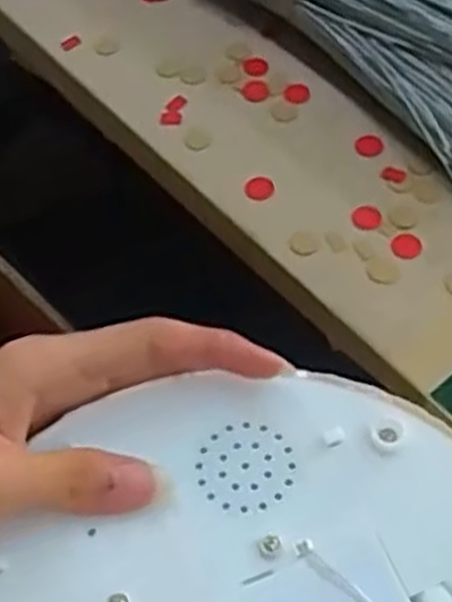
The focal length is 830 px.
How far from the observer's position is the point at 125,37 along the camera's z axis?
46.1 cm

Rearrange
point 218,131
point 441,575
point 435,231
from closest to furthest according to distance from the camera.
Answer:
point 441,575 → point 435,231 → point 218,131

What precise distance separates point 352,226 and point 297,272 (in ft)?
0.118

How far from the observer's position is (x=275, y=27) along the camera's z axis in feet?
1.450

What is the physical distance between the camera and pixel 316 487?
0.900ft

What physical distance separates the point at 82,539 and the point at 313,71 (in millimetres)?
278

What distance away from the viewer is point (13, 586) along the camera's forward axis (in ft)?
0.855

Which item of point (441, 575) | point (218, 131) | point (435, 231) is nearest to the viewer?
point (441, 575)

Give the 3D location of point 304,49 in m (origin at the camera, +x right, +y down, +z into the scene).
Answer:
(0.042, -0.134, 0.439)

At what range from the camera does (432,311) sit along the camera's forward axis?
357 millimetres

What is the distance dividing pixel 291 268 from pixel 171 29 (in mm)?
171

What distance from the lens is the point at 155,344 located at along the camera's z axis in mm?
287

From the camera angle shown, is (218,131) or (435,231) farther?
(218,131)

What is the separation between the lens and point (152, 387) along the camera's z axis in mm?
304

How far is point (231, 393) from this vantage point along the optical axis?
0.298m

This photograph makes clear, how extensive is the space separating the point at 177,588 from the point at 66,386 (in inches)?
3.04

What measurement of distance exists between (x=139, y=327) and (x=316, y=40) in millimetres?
215

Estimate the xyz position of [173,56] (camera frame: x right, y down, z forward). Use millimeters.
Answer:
(-28, -133, 450)

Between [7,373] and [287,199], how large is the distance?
0.567 ft

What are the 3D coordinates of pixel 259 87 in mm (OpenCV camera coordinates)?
(18, -113, 437)

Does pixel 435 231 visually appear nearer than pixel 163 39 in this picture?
Yes

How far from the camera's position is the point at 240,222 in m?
0.394
